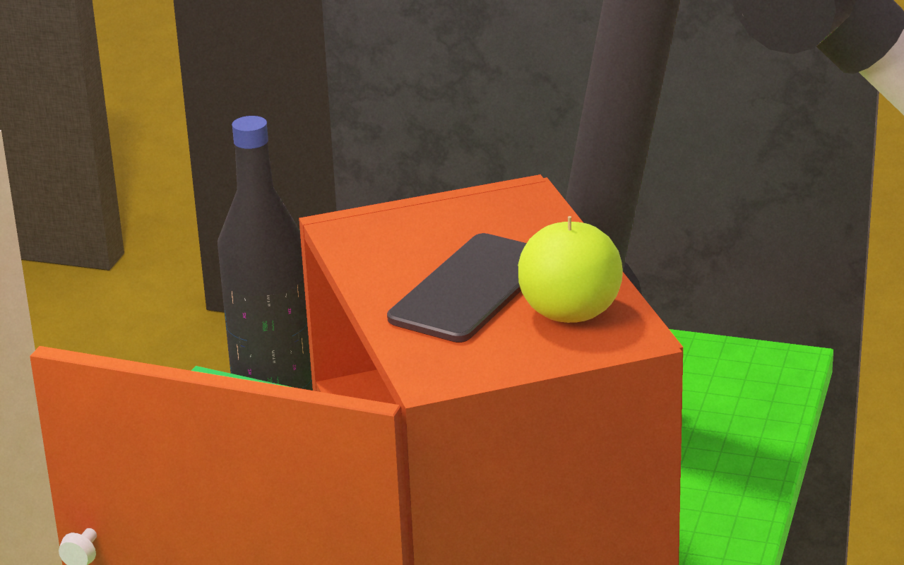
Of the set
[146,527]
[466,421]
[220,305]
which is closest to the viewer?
[466,421]

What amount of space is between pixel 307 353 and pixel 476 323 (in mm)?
454

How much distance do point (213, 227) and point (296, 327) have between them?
165.8 cm

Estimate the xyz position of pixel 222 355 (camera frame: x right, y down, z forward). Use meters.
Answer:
(-0.375, 0.120, 3.556)

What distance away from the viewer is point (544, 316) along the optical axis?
1.56 metres

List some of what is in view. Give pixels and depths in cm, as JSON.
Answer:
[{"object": "bottle", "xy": [263, 271], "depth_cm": 191.4}]

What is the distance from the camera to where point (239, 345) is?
1961mm

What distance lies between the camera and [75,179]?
373.6 cm

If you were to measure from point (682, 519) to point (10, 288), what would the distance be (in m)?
0.84

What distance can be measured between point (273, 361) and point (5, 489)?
1.803 feet

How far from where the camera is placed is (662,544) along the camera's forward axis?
5.275ft

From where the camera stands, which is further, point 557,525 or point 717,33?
point 717,33

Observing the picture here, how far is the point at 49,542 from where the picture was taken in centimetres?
249.7

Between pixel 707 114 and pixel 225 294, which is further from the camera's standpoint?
pixel 707 114

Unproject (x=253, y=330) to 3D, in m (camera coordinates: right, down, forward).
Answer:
(-0.178, 0.043, 1.946)

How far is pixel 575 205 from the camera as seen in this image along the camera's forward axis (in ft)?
6.12

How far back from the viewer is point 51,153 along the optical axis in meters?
3.72

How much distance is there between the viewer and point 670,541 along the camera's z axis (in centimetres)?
160.9
